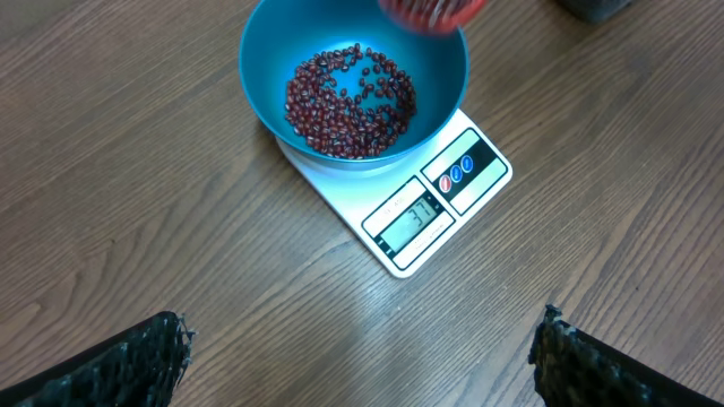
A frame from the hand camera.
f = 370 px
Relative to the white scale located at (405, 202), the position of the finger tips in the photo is lower.
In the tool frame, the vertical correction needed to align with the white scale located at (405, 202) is 7 centimetres down.
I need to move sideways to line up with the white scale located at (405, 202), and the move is 4 centimetres right.
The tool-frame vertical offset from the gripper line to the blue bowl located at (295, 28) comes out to 7 centimetres up.
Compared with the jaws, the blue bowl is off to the left.
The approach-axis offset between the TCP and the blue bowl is 27 centimetres.
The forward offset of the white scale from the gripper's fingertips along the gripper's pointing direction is 22 centimetres.
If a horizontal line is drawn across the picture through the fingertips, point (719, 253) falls above it.
